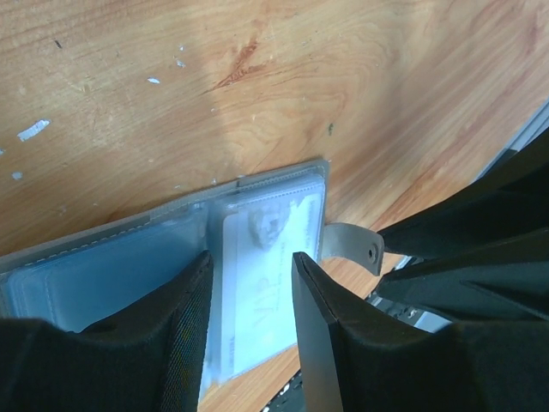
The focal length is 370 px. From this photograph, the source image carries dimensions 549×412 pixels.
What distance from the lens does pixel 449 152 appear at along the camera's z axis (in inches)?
12.36

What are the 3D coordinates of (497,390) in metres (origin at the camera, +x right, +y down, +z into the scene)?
(0.018, 0.015, 0.030)

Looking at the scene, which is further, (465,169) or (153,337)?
(465,169)

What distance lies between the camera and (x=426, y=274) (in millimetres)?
165

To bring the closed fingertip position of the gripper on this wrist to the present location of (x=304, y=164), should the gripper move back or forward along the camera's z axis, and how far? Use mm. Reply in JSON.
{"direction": "forward", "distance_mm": 34}

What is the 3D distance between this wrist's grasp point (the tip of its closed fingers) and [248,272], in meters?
0.014

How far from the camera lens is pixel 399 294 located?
17.5cm

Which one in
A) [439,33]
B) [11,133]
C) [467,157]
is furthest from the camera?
[467,157]

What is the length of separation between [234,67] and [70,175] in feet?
0.226

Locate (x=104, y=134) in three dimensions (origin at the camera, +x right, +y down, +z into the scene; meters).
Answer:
(-0.052, -0.022, 0.110)

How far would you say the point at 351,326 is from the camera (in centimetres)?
7.3

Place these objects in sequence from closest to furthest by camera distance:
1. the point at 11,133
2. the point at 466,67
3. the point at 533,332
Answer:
the point at 533,332
the point at 11,133
the point at 466,67

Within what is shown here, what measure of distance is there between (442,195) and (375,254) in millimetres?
180

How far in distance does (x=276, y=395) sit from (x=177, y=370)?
19.8 centimetres

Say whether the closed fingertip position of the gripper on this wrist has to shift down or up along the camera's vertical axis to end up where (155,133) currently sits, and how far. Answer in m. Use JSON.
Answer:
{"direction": "up", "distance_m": 0.044}

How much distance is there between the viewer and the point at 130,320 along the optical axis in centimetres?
7.5

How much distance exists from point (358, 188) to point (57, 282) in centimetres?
17.2

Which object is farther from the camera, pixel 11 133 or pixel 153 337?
pixel 11 133

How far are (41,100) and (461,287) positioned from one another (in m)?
0.174

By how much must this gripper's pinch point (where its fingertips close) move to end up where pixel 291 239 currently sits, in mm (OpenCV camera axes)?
(16, -5, 22)

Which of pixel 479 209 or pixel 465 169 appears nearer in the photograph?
pixel 479 209

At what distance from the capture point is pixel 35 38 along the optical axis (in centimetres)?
9.0

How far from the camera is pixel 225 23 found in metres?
0.128

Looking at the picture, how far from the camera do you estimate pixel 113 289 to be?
0.118 meters

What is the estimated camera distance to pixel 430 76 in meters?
0.247

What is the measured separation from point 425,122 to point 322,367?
228 millimetres

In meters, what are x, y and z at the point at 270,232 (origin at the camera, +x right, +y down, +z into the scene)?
(-0.002, 0.011, 0.160)
